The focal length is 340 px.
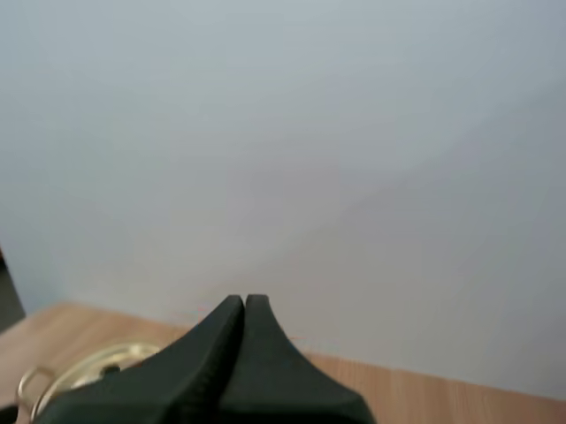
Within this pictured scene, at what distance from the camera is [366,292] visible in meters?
0.503

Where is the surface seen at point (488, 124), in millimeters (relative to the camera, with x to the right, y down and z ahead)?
(231, -104, 386)

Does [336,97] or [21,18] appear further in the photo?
[21,18]

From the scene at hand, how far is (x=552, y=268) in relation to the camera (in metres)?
0.423

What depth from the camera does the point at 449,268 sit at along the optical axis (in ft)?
1.499

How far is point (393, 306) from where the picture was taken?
0.500 metres

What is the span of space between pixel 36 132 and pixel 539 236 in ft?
2.426

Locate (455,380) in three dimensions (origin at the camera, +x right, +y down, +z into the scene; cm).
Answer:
(26.3, 25.4, 52.2)

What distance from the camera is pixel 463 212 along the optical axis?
1.401 feet

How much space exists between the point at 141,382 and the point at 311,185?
420mm

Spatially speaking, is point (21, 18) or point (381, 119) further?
point (21, 18)

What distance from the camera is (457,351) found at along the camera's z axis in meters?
0.500

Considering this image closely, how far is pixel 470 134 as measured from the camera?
0.394m

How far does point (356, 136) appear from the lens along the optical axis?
42.6 cm

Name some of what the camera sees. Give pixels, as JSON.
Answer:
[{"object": "pot", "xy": [97, 364]}]

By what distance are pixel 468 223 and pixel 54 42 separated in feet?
2.003

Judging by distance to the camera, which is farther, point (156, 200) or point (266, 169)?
point (156, 200)

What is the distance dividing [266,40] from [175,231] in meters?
0.318
